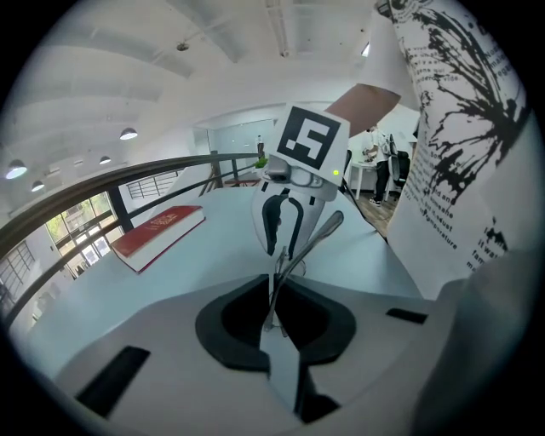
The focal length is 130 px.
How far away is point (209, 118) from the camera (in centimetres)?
319.6

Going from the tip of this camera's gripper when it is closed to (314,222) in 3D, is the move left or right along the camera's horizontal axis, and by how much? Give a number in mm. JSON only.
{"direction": "right", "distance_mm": 52}

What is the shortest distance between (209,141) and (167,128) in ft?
5.513

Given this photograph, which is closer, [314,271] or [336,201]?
[314,271]

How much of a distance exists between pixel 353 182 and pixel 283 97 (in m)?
2.946

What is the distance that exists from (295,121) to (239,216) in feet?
1.196

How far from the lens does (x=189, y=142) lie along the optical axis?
350.2 centimetres

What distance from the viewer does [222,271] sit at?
225 millimetres

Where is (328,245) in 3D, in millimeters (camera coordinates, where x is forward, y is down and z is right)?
(266, 69, 126)

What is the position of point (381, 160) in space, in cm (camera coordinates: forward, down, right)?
(242.3, -131.3, 266.3)

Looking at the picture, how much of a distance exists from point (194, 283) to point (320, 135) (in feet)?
0.958

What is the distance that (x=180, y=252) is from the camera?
276mm

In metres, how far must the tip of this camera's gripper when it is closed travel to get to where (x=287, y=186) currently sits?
0.115

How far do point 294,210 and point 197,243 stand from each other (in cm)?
32.3

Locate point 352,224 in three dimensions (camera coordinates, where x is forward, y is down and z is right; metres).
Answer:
(0.332, 0.029, 0.234)

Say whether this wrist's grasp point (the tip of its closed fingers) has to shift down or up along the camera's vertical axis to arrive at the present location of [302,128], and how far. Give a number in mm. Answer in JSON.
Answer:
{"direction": "up", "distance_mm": 145}

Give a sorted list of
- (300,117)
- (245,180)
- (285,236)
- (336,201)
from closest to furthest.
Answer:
(300,117), (285,236), (336,201), (245,180)

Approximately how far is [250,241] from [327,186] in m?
0.218

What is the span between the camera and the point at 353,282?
6.87 inches

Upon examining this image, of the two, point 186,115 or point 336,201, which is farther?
point 186,115

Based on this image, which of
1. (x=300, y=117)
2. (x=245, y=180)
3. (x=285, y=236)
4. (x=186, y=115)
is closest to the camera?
(x=300, y=117)

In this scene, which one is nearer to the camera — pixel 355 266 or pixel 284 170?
pixel 284 170

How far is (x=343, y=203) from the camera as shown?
1.556 ft

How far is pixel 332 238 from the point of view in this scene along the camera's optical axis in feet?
0.940

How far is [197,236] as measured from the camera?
341mm

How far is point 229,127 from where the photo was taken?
171.67 inches

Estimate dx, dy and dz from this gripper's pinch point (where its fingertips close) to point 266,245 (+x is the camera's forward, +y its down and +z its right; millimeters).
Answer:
(85, -5, -15)
